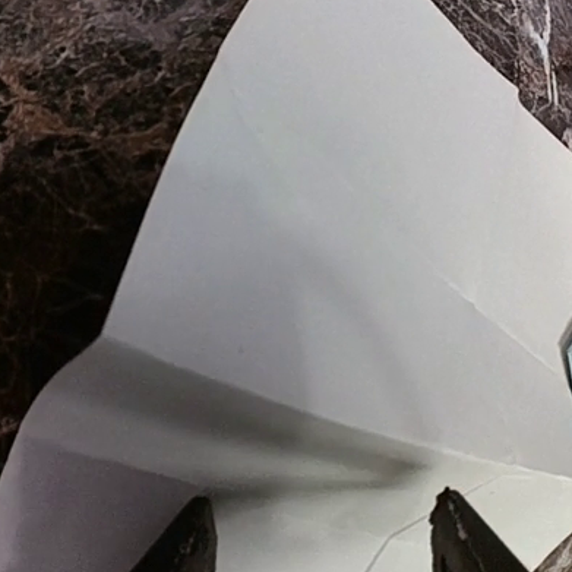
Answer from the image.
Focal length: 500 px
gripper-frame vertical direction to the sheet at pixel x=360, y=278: up
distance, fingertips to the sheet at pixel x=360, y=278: 5.4 cm
